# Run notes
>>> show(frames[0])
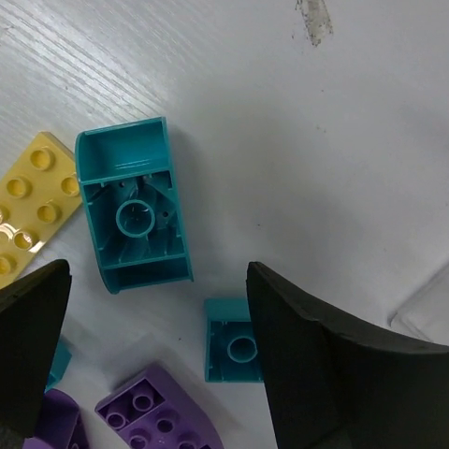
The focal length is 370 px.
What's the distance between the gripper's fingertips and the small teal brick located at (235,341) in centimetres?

4.8

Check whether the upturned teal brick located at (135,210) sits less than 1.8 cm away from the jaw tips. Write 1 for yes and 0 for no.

0

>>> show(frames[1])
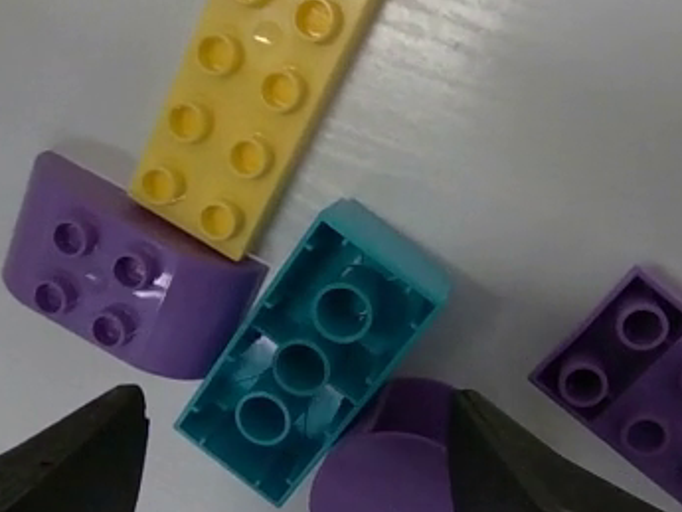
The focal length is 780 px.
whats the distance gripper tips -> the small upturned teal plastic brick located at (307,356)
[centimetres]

2.4

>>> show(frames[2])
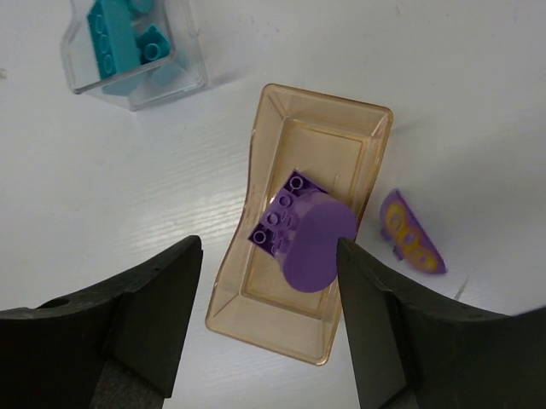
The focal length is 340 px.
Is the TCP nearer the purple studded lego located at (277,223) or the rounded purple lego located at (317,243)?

rounded purple lego

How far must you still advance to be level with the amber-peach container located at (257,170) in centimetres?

8.9

